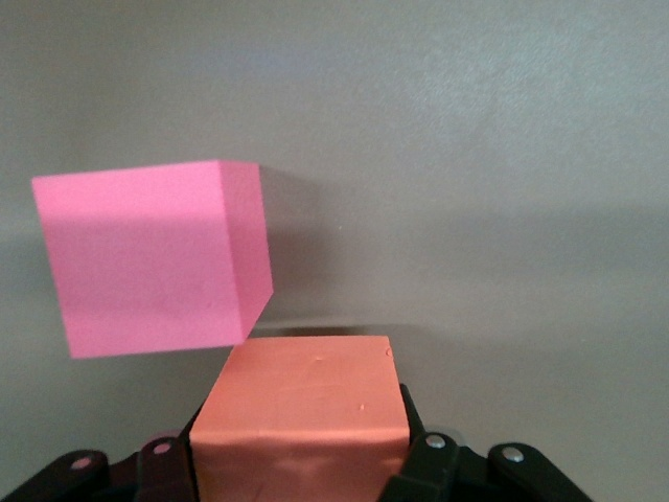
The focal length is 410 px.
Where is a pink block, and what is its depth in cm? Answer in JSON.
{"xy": [159, 256], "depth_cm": 12.7}
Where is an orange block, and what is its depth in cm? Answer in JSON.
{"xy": [300, 420], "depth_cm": 11.3}
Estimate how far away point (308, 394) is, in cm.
12.5
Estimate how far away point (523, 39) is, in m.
0.17
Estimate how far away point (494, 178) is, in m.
0.18
